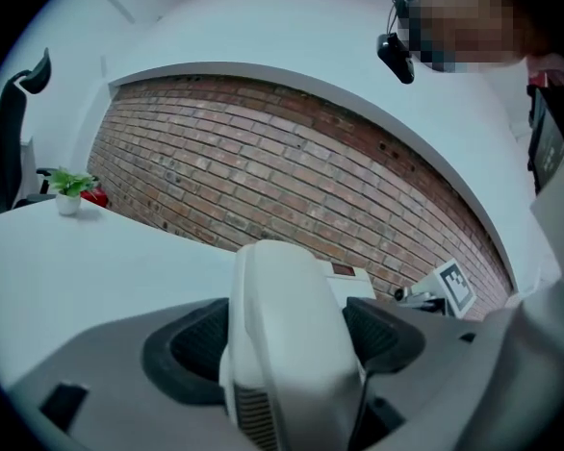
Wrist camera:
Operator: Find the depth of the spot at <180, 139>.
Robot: The depth is 23.4 inches.
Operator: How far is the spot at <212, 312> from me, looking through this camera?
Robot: Maybe 2.4 inches.
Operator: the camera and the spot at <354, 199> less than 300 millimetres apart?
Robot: no
